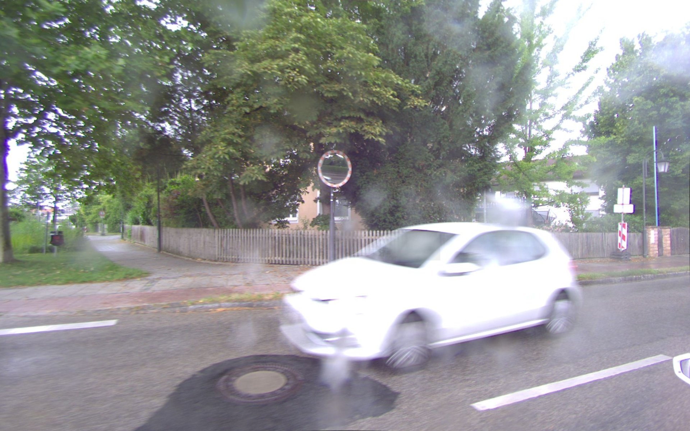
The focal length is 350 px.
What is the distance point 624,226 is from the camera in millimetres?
14730

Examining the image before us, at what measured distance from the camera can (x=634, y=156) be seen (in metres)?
19.9

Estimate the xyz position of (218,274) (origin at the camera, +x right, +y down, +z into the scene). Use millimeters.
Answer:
(-3006, 1273, 8243)

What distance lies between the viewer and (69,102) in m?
6.89

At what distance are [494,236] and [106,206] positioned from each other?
192ft

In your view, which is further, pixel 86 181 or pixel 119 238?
pixel 119 238

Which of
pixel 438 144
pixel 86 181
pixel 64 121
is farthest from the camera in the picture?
pixel 86 181

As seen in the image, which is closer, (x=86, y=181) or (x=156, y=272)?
(x=156, y=272)

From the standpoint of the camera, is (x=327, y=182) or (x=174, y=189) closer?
(x=327, y=182)

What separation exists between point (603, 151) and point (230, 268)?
22.3m

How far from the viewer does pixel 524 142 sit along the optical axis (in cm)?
1384

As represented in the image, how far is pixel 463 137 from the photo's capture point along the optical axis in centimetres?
938

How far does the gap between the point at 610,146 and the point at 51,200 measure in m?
49.2

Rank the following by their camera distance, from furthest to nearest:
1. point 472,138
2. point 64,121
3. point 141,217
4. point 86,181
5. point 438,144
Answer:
point 141,217 > point 86,181 > point 64,121 > point 438,144 > point 472,138

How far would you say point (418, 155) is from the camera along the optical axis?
9.81 metres

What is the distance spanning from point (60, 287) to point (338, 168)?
6565 millimetres

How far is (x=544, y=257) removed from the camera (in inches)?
183

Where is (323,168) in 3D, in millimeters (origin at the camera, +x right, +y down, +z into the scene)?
(-660, -1303, 9588)

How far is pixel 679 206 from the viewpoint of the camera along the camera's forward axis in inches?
776

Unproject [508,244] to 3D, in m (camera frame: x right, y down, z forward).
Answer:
(2.07, 0.32, 4.56)

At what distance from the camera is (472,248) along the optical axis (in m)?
4.00

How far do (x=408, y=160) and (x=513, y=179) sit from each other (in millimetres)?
4874

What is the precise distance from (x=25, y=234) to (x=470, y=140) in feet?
59.9
